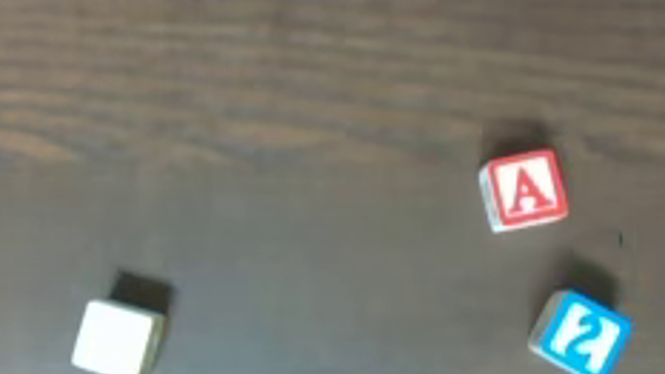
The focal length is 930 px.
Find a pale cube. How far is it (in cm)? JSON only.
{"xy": [118, 335], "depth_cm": 41.5}
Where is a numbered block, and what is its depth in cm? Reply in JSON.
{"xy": [580, 332], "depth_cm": 39.5}
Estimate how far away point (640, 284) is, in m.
0.425
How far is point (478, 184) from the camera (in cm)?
43.9
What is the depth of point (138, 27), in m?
0.468
